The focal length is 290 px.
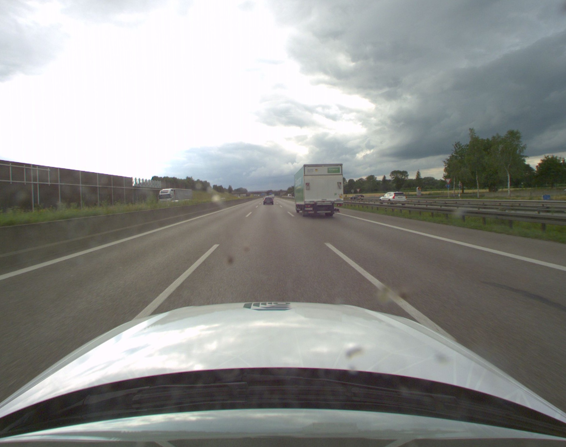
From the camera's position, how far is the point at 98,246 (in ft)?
28.9

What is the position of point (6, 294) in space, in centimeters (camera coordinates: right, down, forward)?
(-450, 114, 449)

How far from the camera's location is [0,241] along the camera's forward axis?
6129mm

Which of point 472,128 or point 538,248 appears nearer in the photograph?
point 538,248

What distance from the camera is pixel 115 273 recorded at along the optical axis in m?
5.73

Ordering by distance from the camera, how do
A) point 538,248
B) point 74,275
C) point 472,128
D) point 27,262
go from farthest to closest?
point 472,128 → point 538,248 → point 27,262 → point 74,275

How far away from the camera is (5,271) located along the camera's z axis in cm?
581

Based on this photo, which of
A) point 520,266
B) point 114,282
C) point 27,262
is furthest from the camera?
point 27,262

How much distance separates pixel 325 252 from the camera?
777cm

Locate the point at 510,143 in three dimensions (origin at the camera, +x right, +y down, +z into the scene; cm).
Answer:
(3018, -1066, 3968)

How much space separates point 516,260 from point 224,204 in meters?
34.4

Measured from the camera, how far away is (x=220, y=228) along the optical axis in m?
13.4

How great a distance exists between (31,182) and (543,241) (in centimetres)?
4940

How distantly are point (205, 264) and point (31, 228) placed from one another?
4.78 metres

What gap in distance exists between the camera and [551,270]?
5.86 meters

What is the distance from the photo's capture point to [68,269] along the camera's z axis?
5.99 metres

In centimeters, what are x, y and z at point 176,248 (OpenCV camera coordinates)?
(-319, 72, 847)

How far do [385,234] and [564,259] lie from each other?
474 centimetres

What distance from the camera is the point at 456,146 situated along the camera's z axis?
227ft

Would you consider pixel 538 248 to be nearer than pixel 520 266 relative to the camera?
No

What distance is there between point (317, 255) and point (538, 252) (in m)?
5.29

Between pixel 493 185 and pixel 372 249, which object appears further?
pixel 493 185

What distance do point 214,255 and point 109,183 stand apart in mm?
58730
